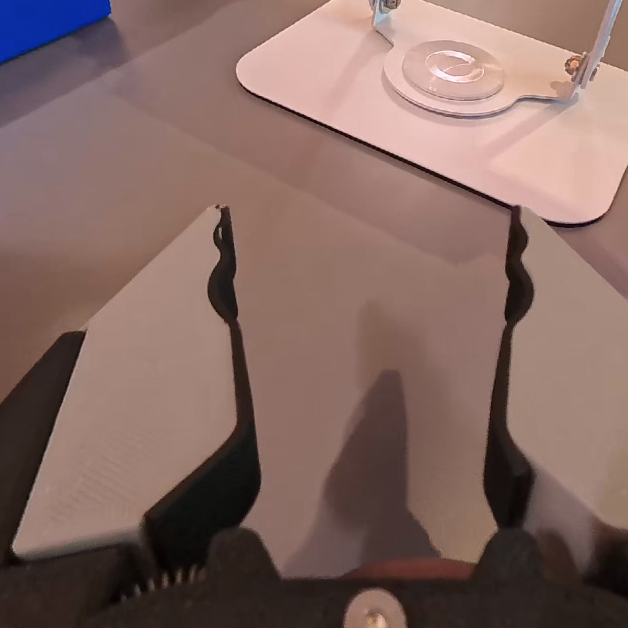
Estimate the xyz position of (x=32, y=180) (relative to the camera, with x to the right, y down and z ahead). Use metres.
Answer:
(-0.128, -0.064, 0.257)

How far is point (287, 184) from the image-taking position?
25.7cm

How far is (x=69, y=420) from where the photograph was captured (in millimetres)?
80

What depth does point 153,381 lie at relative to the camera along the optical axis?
0.09 meters

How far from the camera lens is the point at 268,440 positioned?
0.616 ft

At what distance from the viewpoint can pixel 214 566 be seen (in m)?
0.06

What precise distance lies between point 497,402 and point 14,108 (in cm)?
30.4

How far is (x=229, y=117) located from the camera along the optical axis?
0.29 m

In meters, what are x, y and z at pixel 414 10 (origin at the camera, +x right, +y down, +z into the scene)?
(0.073, -0.219, 0.353)

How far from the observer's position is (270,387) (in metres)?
0.20

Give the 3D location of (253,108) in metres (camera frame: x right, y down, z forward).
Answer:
(-0.032, -0.117, 0.292)

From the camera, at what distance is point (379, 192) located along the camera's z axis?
25.5 centimetres

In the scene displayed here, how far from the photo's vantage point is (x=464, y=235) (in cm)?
23.9
